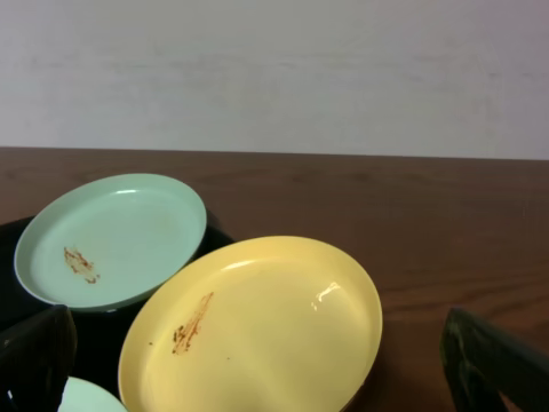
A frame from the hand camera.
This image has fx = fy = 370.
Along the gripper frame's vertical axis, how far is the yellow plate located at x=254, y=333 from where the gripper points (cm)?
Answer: 13.1 cm down
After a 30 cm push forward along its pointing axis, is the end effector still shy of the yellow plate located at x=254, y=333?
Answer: no
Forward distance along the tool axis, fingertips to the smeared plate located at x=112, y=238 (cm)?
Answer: about 27.6 cm
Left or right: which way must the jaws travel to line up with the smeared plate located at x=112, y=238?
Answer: left
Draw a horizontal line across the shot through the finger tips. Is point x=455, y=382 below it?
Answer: yes
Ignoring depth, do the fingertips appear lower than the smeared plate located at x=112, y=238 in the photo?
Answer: yes
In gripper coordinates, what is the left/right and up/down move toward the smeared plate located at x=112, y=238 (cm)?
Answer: 15.4 cm left, then 12.9 cm down
